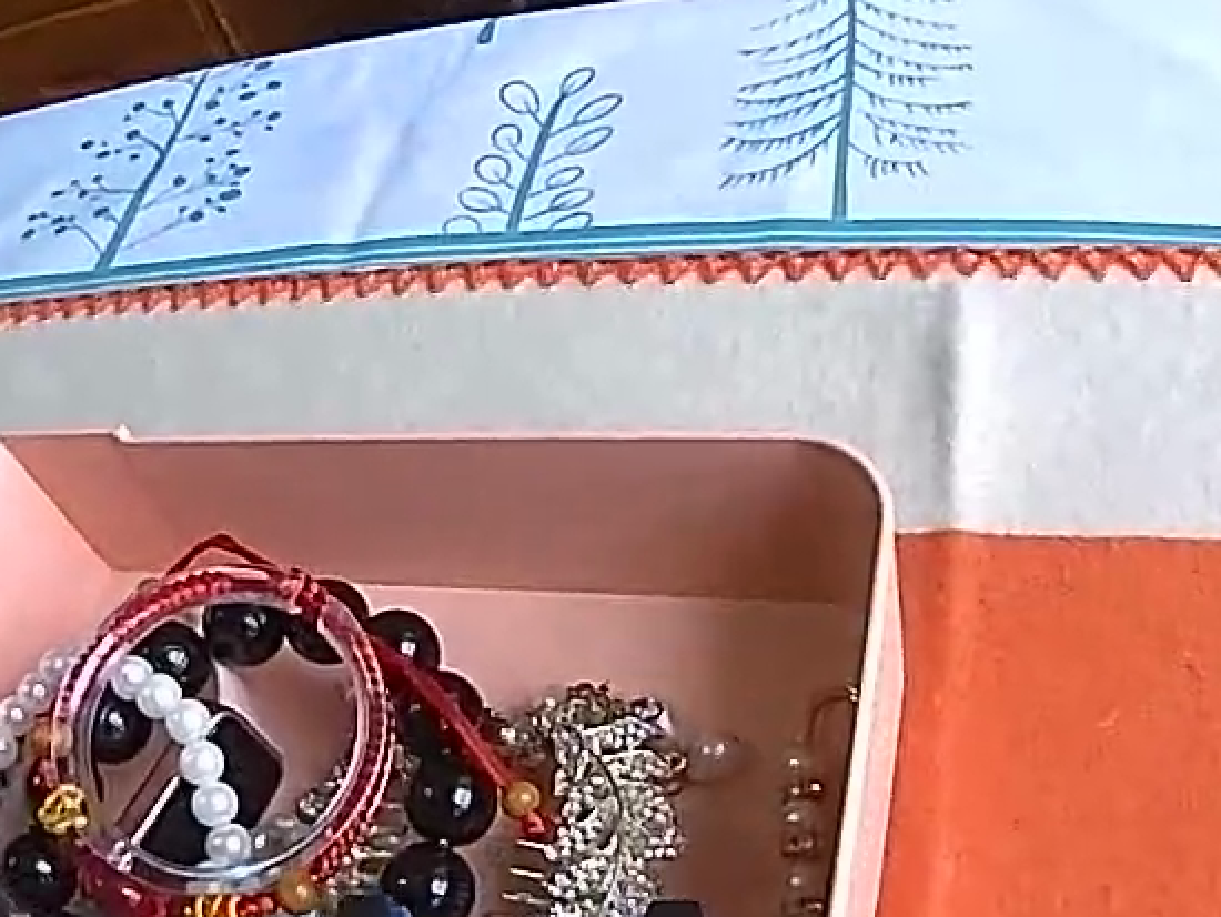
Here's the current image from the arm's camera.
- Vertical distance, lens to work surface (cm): 20.2
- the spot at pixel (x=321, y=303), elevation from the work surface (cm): 0.0
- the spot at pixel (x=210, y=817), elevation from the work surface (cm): 2.5
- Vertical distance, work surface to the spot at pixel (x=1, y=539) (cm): 3.5
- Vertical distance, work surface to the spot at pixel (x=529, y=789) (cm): 2.2
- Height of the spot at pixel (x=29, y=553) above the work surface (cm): 2.7
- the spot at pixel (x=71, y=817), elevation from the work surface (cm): 3.8
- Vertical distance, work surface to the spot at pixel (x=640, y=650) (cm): 0.0
